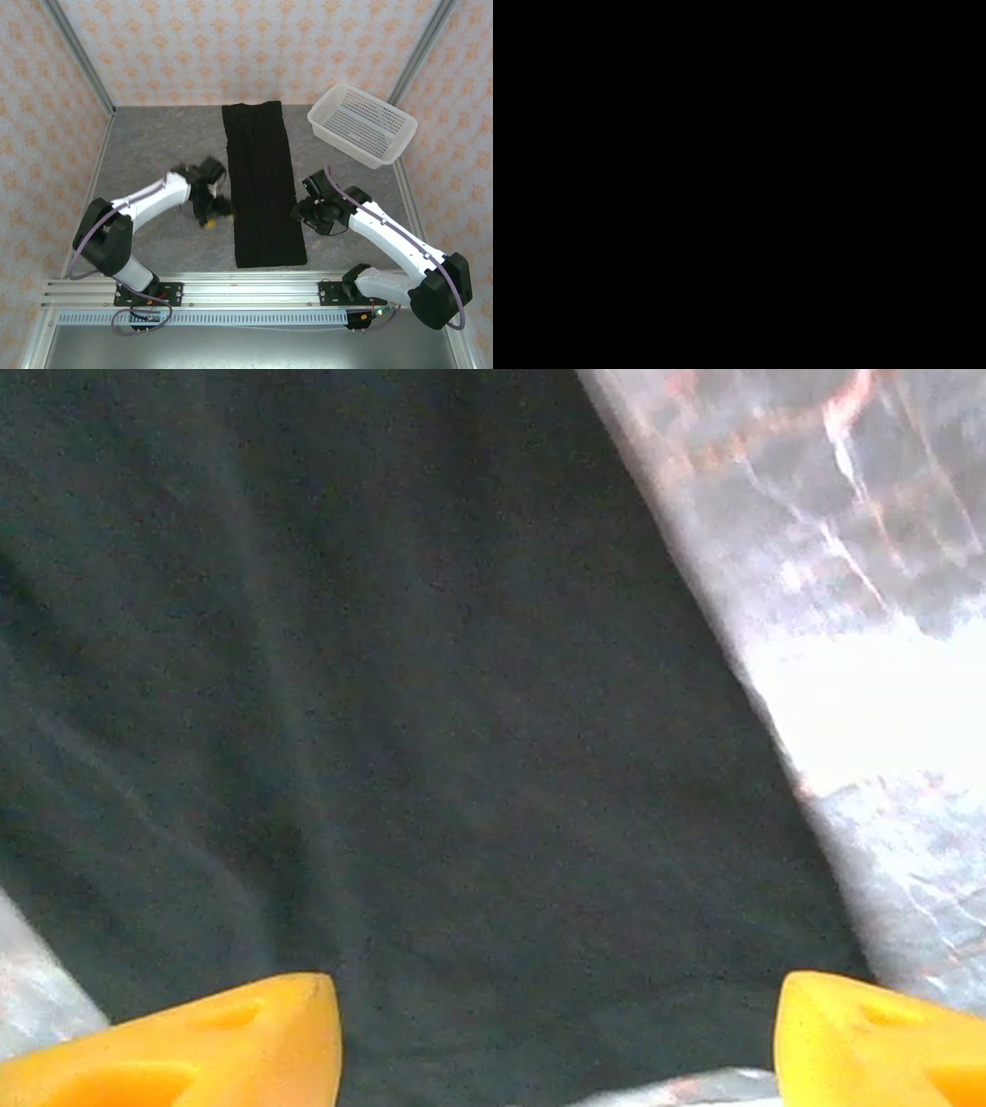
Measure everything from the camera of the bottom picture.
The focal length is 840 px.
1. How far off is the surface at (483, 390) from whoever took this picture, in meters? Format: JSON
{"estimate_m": 0.144}
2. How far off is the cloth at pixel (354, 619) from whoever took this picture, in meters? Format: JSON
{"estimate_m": 0.176}
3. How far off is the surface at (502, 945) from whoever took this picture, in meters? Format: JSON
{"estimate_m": 0.206}
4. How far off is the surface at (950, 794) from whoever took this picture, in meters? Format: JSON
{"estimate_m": 0.147}
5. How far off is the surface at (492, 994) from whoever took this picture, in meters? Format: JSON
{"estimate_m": 0.215}
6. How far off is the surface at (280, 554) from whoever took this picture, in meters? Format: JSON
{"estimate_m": 0.176}
